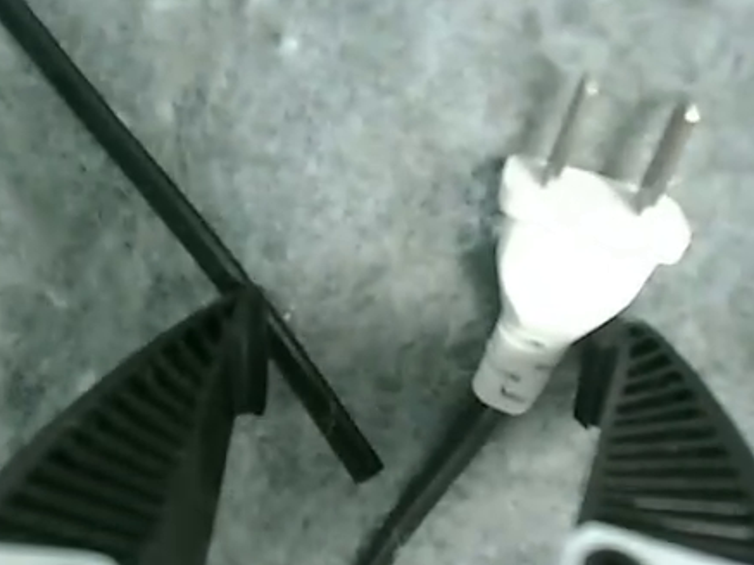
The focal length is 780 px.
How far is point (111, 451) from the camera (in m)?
0.091
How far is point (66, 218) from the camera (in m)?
0.133
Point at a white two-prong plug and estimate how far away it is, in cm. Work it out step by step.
Pixel: (587, 237)
Endpoints: (499, 240), (674, 264)
Apparent size = √((674 − 499)² + (264 − 240)²) = 177 px
True size ≈ 2.3 cm
Depth = focal length × true size ÷ apparent size = 780 × 2.3 ÷ 177 = 10.1 cm
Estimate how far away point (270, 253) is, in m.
0.122
